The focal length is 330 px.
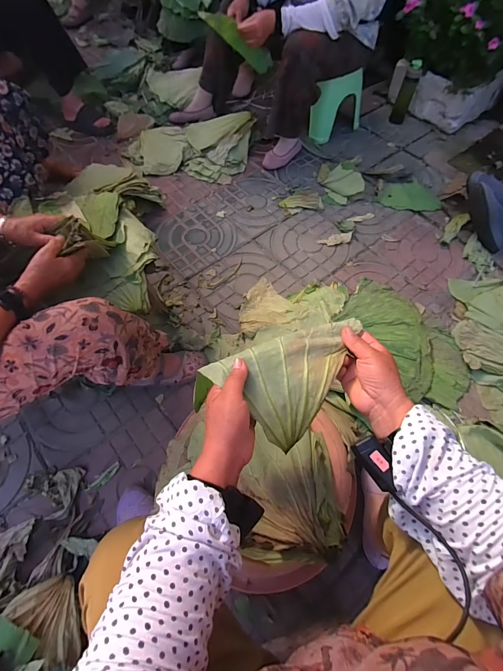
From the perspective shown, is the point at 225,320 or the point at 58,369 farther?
the point at 225,320

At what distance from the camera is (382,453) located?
1.379 ft

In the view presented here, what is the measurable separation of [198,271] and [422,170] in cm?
115.0

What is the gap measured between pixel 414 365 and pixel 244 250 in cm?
71.4

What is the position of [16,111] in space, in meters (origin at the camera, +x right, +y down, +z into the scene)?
(-0.760, -0.722, 1.065)

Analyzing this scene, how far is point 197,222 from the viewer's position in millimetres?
1333

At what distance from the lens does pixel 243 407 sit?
401mm

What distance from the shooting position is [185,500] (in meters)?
0.349

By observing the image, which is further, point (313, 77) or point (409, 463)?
point (313, 77)

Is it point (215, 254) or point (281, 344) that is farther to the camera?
point (215, 254)

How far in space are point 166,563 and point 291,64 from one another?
1449 mm

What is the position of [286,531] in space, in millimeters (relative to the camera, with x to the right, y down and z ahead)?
(62, 346, 583)

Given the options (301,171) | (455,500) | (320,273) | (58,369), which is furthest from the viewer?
(301,171)

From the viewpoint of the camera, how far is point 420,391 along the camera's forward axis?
97.9 cm

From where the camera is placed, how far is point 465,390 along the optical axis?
1021mm

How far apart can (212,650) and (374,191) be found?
5.097ft

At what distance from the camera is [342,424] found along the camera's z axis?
0.832 metres

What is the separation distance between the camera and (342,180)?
4.649ft

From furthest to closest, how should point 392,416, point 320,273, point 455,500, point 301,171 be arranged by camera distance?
point 301,171 > point 320,273 > point 392,416 > point 455,500

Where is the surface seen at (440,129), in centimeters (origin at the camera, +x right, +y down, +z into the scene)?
(96.5, -105.3, 168.3)

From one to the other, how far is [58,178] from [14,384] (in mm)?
1219

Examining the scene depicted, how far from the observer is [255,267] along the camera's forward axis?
120.8 centimetres

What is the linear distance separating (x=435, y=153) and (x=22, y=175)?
5.710 feet
